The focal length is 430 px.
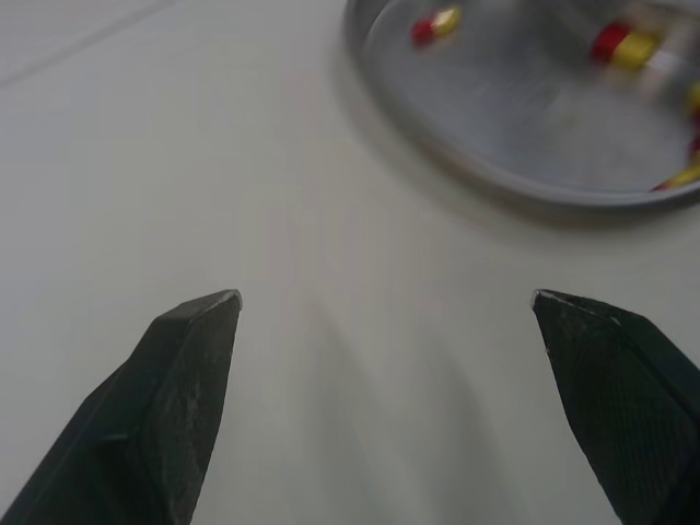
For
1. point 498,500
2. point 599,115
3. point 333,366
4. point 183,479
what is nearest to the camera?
point 183,479

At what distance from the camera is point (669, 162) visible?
0.162 meters

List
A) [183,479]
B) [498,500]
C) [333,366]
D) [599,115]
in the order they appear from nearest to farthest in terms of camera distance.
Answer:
1. [183,479]
2. [498,500]
3. [333,366]
4. [599,115]

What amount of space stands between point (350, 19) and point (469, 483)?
0.212m

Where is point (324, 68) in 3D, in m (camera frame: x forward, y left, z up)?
(0.213, 0.013, 0.097)

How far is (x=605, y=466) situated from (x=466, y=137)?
5.54 inches

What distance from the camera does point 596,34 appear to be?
18.6 cm

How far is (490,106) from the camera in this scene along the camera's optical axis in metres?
0.190

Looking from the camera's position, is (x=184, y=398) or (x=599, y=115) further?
(x=599, y=115)

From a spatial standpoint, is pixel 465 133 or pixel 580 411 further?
pixel 465 133

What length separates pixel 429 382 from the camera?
0.141m

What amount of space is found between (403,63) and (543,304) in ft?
0.502

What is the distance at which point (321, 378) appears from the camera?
14.6 cm

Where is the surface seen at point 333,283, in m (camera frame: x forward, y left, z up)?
(0.160, 0.007, -0.007)

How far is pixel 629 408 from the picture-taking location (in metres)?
0.068

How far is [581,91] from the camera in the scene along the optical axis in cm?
18.5

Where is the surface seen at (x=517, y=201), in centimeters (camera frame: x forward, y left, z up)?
(16.5, -6.4, 2.4)

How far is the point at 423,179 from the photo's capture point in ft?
0.575

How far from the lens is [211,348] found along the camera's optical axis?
0.266ft

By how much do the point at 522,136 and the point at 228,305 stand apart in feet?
0.477

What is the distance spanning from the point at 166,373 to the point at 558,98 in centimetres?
19.1

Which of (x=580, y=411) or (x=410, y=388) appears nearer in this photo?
(x=580, y=411)

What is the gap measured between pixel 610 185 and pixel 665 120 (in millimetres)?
41
